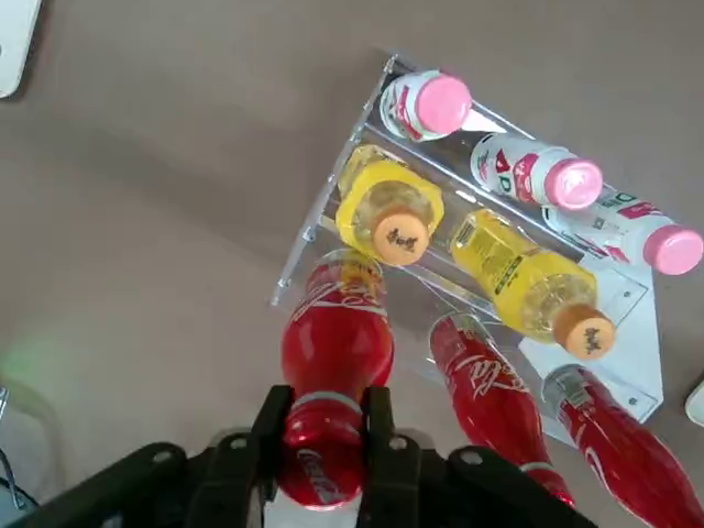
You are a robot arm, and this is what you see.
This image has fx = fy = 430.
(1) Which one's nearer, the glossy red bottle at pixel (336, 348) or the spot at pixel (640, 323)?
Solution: I'd say the glossy red bottle at pixel (336, 348).
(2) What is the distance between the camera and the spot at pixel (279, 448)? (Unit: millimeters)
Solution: That's 122 millimeters.
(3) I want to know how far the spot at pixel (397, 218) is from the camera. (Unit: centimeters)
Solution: 21.9 centimeters or so.
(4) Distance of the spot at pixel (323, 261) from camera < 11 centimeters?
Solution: no
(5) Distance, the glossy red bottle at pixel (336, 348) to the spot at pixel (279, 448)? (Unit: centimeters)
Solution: Best guess: 4.6 centimeters.
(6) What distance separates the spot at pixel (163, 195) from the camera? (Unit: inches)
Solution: Around 20.4 inches.
